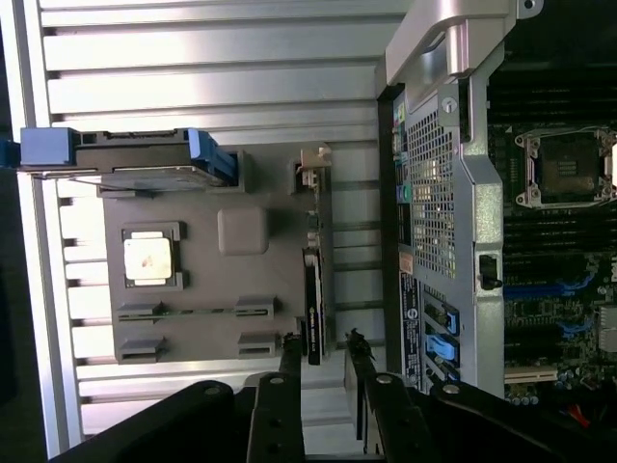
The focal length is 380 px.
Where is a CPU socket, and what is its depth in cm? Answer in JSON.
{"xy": [569, 168], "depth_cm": 35.6}
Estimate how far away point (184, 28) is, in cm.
35.8
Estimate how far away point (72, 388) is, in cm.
37.9
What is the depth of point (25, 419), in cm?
137.6
